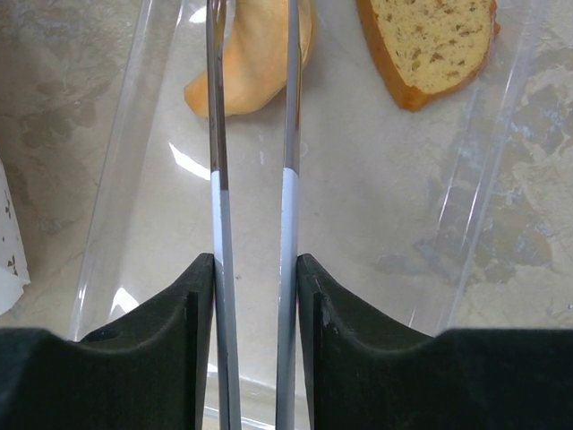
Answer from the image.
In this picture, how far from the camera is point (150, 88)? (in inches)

10 in

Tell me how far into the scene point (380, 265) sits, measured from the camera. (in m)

0.27 m

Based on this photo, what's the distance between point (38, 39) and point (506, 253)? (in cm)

35 cm

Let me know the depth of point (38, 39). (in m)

0.26 m

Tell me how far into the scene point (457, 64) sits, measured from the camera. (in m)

0.24 m

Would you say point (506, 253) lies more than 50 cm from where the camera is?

No

